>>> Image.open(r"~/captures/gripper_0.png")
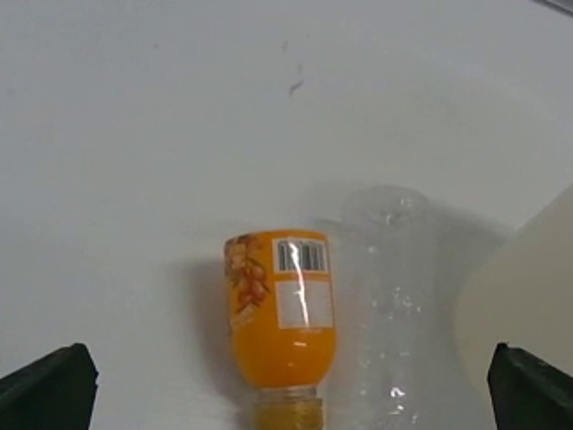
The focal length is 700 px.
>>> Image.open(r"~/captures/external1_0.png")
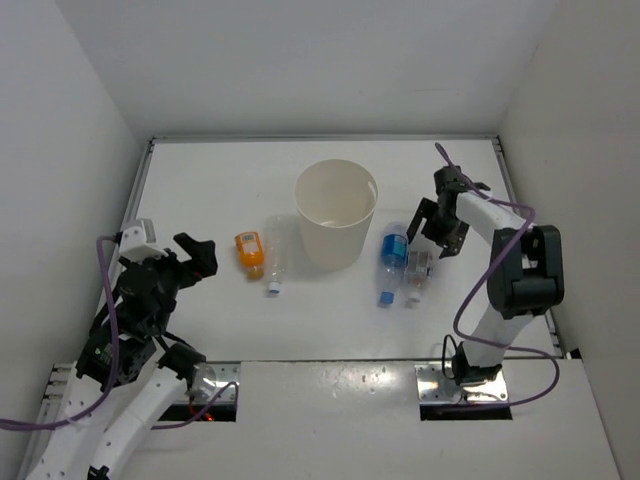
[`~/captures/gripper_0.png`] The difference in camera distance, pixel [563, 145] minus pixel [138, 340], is 203 mm.
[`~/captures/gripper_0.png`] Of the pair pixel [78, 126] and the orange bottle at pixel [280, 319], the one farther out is pixel [78, 126].
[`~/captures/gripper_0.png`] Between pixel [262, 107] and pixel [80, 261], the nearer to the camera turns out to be pixel [80, 261].
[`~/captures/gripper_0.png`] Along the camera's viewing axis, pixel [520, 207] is 558 mm out.
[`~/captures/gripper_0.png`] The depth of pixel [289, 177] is 498 mm.
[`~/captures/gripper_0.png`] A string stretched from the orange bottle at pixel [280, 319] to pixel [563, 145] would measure 362 mm.
